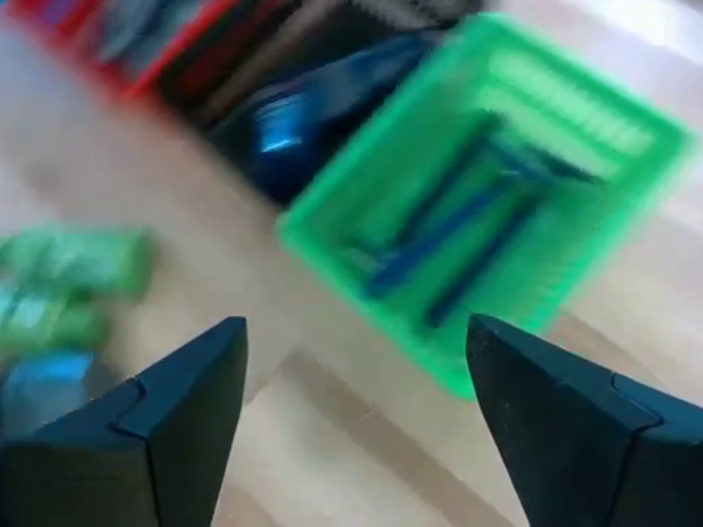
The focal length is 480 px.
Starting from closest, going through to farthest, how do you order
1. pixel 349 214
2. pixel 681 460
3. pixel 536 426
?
1. pixel 681 460
2. pixel 536 426
3. pixel 349 214

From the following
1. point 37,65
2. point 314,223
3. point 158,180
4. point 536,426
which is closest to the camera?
point 536,426

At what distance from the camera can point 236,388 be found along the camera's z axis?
0.304ft

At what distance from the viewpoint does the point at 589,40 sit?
28.9 centimetres

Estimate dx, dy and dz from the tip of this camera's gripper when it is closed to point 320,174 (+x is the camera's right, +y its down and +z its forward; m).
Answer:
(-0.019, -0.062, 0.120)

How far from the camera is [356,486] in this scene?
0.779ft

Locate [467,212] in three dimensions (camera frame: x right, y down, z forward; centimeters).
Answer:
(6.0, -2.6, 25.0)

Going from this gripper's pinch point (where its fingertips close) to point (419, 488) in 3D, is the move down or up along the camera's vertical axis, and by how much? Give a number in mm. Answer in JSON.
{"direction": "down", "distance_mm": 92}

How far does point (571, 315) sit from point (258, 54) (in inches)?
9.11

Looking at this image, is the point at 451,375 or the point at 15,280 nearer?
the point at 451,375

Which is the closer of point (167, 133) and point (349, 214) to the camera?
point (349, 214)

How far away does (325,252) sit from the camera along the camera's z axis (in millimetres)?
256

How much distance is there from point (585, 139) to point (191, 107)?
0.704 feet

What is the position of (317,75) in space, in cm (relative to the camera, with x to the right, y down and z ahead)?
(-2.0, -11.0, 27.8)

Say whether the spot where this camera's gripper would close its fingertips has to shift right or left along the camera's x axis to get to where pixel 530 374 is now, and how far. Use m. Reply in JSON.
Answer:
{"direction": "right", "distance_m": 0.026}

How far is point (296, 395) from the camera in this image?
0.25 m

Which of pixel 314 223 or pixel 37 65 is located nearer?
pixel 314 223

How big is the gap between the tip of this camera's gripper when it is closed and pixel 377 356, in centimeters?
14.7

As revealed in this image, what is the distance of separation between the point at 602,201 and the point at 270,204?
0.18m

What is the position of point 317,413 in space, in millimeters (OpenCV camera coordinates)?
(-18, 79, 248)

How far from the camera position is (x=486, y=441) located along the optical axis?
23.8 cm

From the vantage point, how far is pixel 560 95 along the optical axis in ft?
0.78

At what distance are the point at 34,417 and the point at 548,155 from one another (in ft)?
0.96

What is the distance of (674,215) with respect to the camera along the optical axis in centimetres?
25.8

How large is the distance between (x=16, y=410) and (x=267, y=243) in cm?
15.1

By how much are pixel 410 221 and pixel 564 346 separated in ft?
0.33

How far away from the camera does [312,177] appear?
22.6cm
